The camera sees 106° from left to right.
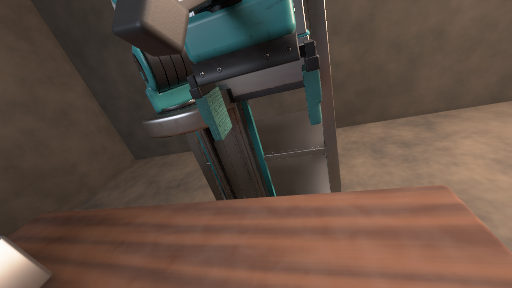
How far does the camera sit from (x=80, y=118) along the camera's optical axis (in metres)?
2.268

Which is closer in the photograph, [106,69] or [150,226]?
[150,226]

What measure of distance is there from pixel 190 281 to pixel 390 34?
6.901ft

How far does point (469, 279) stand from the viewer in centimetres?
21.9

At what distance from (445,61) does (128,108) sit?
10.840 feet

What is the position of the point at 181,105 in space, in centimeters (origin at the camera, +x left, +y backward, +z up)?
(16.5, -43.1, 8.6)

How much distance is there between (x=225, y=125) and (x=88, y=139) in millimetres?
2865

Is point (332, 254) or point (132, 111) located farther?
point (132, 111)

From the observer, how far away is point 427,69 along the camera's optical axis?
1.680 m

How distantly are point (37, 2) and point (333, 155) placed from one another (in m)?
3.202

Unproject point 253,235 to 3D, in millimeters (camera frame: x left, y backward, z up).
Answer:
(4, -346, -163)

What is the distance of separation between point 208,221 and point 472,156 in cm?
175.5

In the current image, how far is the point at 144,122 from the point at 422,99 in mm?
2284

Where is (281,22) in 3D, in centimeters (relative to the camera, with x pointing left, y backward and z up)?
(-1.9, -14.5, 9.0)

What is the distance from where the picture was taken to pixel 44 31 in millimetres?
2064

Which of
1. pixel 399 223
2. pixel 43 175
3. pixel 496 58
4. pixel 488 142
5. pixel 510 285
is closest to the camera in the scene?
pixel 510 285

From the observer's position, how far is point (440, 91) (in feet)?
5.722

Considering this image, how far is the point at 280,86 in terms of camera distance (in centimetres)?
51.5

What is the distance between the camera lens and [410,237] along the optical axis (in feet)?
0.899

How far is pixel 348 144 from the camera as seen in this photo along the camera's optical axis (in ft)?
5.808

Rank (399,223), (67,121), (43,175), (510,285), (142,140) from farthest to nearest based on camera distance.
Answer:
(142,140) → (67,121) → (43,175) → (399,223) → (510,285)

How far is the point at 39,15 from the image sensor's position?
2.043 metres
